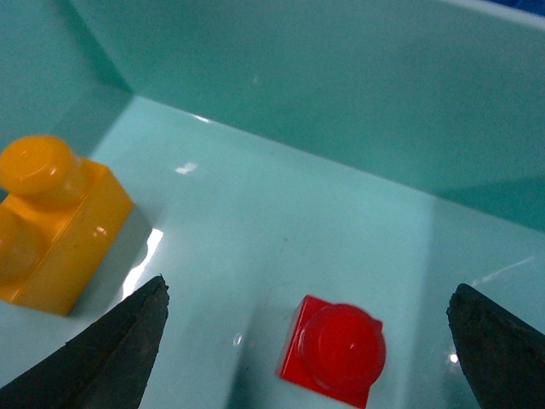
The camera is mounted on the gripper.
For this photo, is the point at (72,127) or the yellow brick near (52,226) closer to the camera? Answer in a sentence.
Comparing how far the point at (72,127) and the yellow brick near (52,226) are from the camera, the nearer is the yellow brick near (52,226).

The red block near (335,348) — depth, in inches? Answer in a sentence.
The camera is separated from the red block near (335,348) by 4.1 inches.

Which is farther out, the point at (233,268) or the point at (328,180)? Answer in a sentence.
Given the point at (233,268) and the point at (328,180), the farther one from the lens is the point at (328,180).

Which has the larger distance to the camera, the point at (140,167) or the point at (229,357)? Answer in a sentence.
Of the point at (140,167) and the point at (229,357), the one with the larger depth is the point at (140,167).

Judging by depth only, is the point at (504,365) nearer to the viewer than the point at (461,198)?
Yes.

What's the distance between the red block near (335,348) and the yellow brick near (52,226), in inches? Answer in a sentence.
The yellow brick near (52,226) lies at a distance from the red block near (335,348) of about 4.5 inches.

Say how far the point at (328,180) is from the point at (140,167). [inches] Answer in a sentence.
The point at (328,180) and the point at (140,167) sit about 4.1 inches from each other.

